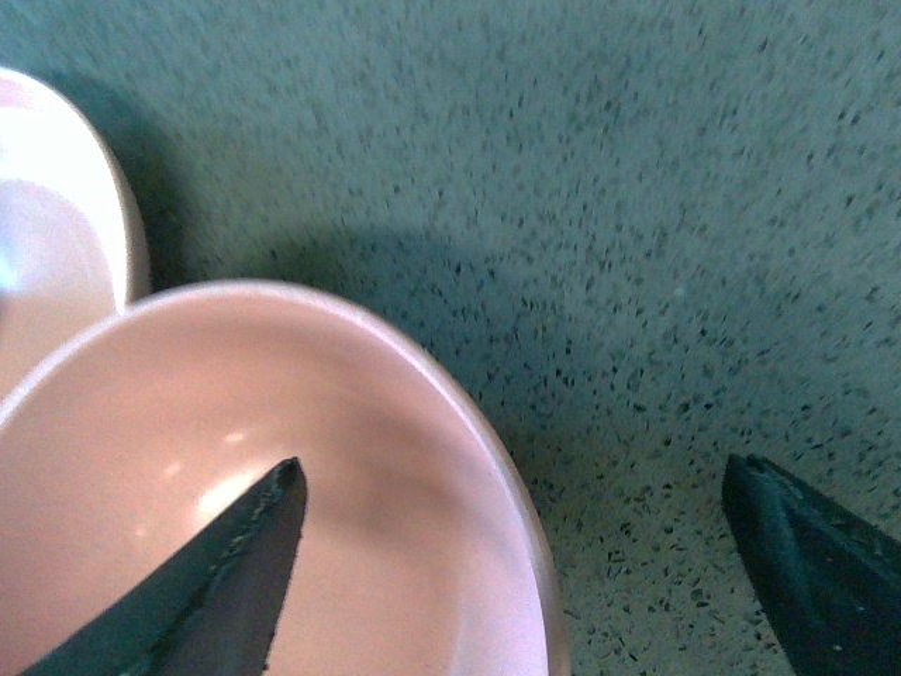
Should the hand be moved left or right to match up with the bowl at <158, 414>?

left

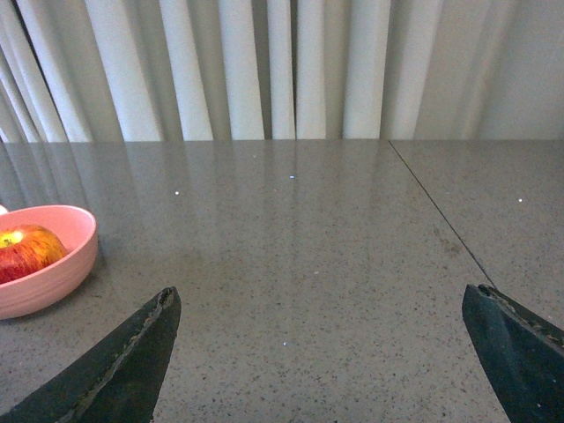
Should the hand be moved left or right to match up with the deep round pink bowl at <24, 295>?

left

